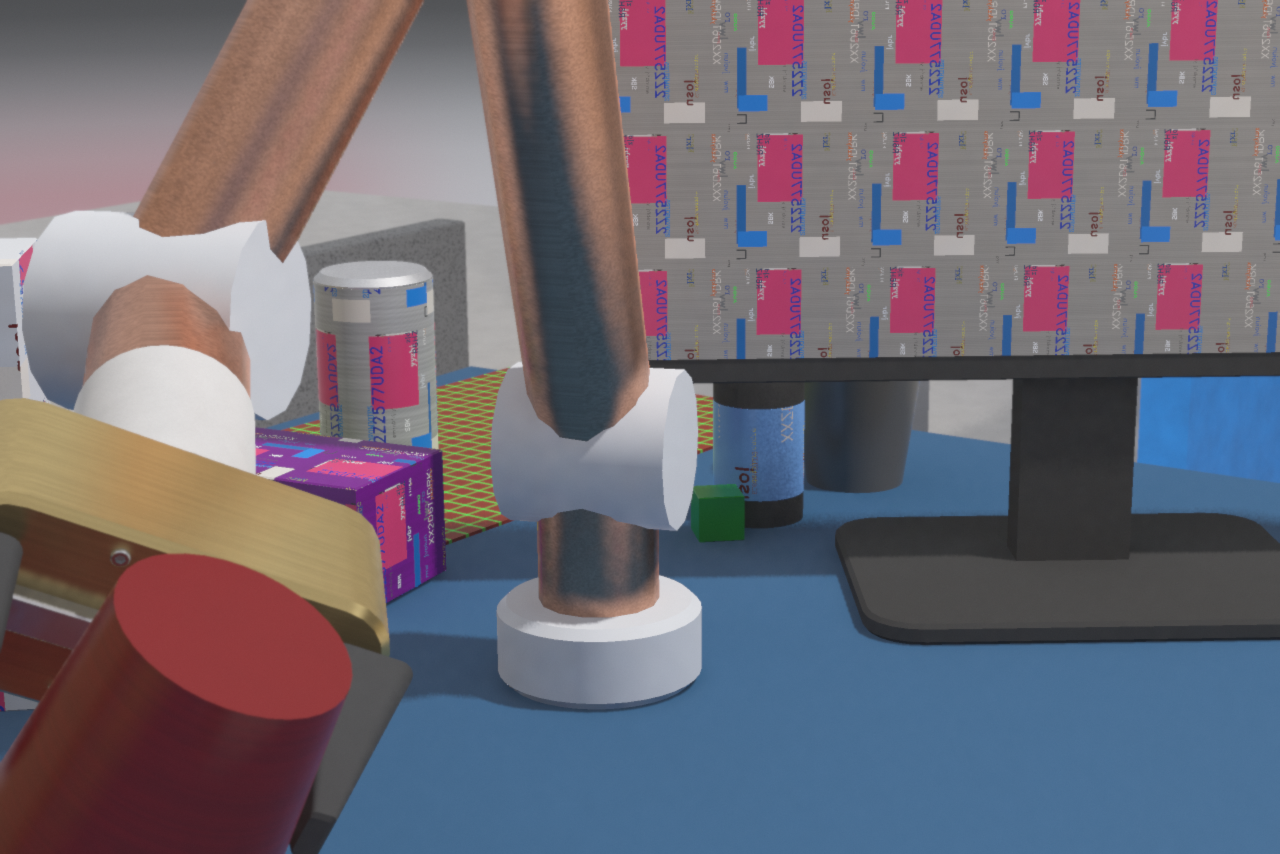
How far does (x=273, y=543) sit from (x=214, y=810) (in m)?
0.117

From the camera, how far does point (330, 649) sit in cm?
48.9

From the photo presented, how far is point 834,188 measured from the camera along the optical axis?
3.234ft

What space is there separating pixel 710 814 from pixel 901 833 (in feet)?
0.230

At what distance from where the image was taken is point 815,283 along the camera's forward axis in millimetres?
997

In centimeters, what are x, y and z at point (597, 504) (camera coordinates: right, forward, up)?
(-1.7, 87.6, -3.2)

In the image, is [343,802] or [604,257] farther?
[604,257]

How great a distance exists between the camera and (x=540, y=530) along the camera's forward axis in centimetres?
90.1

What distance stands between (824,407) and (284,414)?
2.561 meters

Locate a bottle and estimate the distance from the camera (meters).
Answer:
[761, 448], 1.122 meters

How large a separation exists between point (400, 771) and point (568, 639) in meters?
0.093

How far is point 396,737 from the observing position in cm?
86.0

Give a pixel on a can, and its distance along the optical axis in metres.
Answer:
[376, 352], 1.171 metres

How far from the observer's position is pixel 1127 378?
102.1 centimetres

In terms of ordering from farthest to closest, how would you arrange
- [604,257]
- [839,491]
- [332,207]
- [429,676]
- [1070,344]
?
[332,207]
[839,491]
[1070,344]
[429,676]
[604,257]

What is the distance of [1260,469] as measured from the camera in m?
2.705

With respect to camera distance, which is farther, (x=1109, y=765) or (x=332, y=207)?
(x=332, y=207)

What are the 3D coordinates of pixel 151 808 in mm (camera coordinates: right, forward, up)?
(-105, 459, -82)

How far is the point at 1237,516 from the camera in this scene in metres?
1.112
